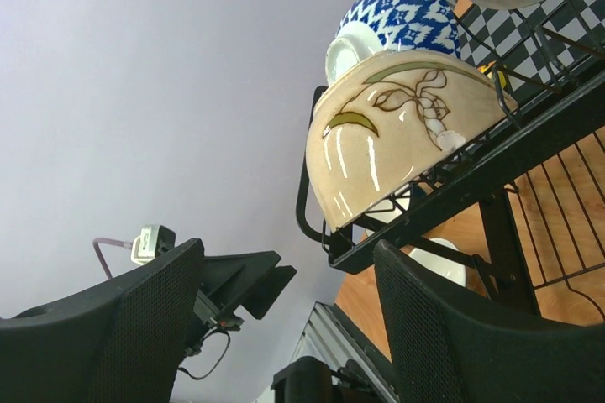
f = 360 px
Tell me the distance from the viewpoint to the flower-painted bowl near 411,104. 15.3 cm or so.
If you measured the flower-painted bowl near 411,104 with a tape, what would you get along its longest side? Best guess, 9.4 cm.
